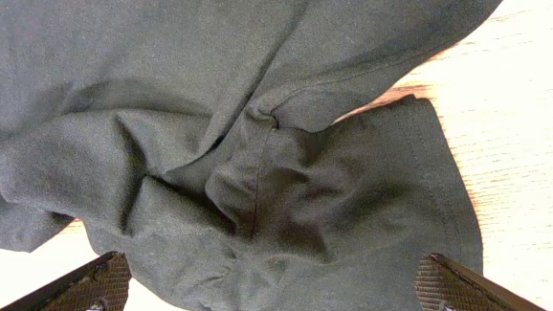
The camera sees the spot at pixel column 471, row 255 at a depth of 7.2 inches.
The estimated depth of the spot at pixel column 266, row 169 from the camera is 7.7 inches.
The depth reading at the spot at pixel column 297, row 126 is 7.3 inches.
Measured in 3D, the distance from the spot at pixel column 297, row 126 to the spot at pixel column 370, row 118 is 1.7 inches.
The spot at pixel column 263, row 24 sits 6.8 inches from the camera.
